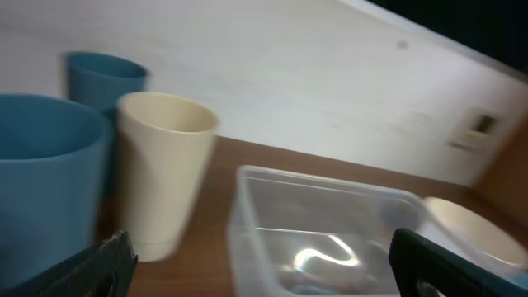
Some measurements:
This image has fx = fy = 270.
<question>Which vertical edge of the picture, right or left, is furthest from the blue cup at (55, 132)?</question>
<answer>right</answer>
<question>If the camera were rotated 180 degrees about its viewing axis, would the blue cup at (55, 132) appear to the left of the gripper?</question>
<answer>no</answer>
